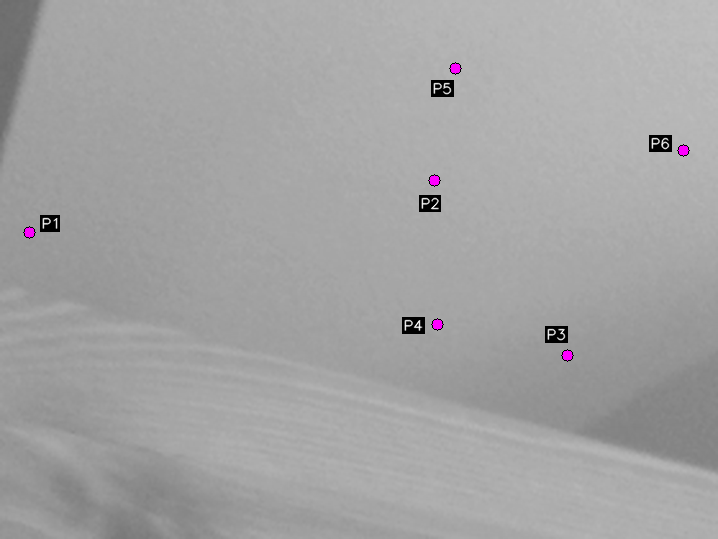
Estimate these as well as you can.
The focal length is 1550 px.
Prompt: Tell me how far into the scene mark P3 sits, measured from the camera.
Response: 941 mm

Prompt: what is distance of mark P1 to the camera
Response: 831 mm

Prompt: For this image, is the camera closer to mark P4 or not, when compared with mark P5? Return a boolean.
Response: false

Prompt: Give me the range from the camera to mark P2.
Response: 832 mm

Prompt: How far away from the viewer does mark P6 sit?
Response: 834 mm

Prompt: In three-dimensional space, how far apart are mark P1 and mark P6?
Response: 353 mm

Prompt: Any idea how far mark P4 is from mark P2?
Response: 113 mm

